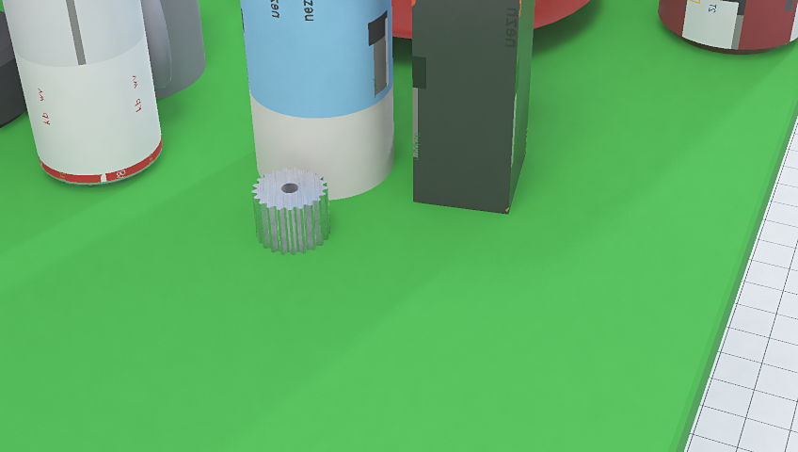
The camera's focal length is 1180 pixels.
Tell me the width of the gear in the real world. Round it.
3 cm
